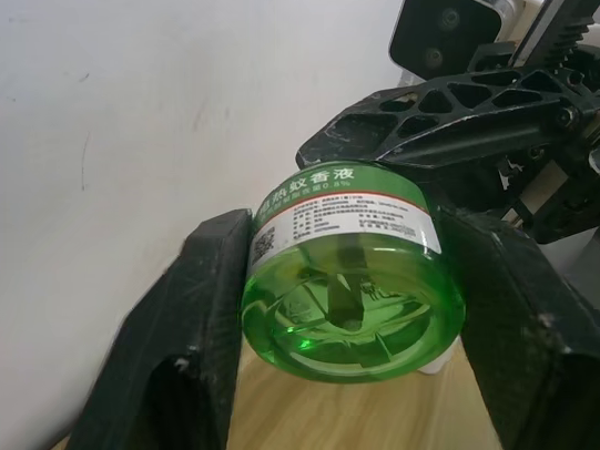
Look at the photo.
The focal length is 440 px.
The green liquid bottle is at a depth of 3 inches.
